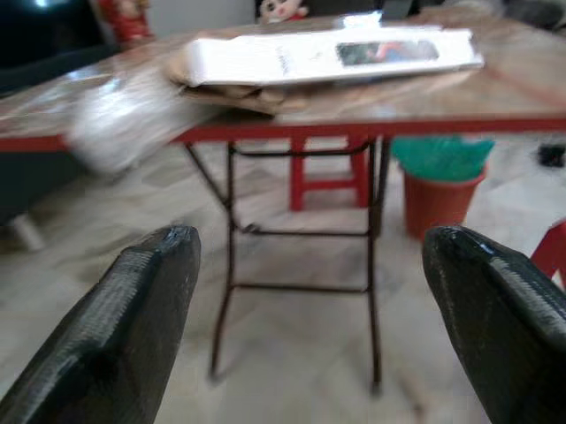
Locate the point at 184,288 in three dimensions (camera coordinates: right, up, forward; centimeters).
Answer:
(-2.5, -1.9, 8.7)

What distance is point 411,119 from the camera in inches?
11.82

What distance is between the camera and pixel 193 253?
9.6 cm

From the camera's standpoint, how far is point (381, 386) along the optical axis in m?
0.850

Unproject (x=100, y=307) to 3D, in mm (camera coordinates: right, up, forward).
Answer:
(-31, -16, 60)

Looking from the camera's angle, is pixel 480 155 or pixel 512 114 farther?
pixel 480 155

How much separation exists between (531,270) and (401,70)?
0.367 meters

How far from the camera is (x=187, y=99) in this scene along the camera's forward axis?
12.61 inches

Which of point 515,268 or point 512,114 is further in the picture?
point 512,114

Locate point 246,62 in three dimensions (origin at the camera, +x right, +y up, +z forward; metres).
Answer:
(-0.038, 0.142, 0.340)

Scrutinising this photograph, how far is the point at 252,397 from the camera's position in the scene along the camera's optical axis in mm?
846

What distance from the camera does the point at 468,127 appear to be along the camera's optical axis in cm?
30.0

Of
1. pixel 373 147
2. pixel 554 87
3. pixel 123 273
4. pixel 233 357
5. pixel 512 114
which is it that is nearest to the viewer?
pixel 123 273

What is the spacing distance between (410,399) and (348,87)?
76.1 centimetres

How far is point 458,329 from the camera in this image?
0.271 ft

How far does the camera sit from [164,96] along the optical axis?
12.84 inches

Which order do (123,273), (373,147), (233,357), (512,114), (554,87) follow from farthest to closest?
(233,357) → (373,147) → (554,87) → (512,114) → (123,273)

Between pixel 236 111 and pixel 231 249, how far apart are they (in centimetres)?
67.3

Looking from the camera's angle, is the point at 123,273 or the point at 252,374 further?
the point at 252,374

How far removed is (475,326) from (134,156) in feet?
1.012

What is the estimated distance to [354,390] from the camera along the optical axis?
0.845 meters

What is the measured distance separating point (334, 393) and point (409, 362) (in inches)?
8.12

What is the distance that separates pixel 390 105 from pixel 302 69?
9.7 cm
